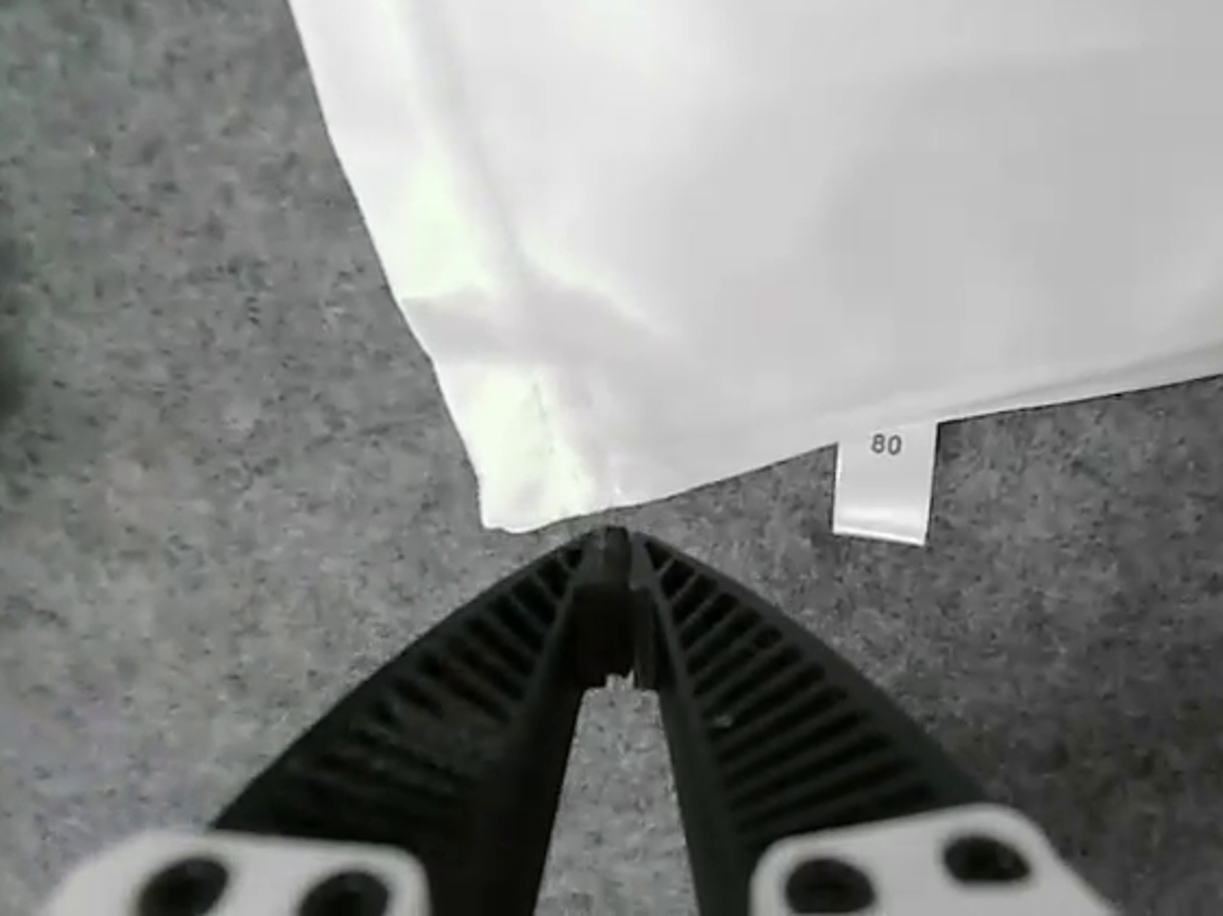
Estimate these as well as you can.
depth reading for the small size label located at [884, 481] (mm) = 157
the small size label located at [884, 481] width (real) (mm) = 15
